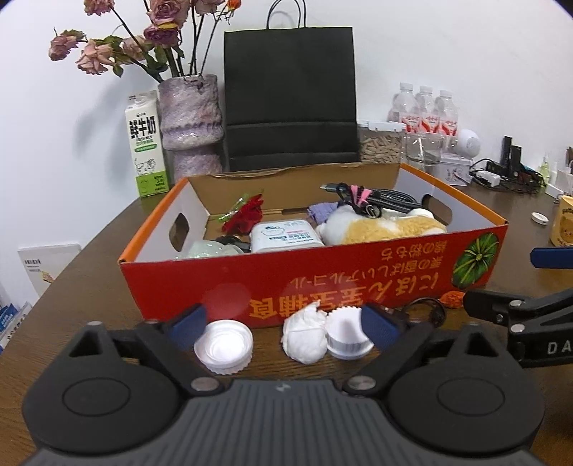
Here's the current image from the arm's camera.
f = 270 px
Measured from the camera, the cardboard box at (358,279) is 18.4 cm away.
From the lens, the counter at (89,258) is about 31.1 cm away.
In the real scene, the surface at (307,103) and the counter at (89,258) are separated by 46.2 cm, point to point.
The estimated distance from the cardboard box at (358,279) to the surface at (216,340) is 10.8 cm.
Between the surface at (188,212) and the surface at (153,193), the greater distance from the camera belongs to the surface at (153,193).
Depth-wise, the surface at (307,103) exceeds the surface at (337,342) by 29.7 cm.
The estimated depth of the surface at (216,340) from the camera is 17.1 cm.
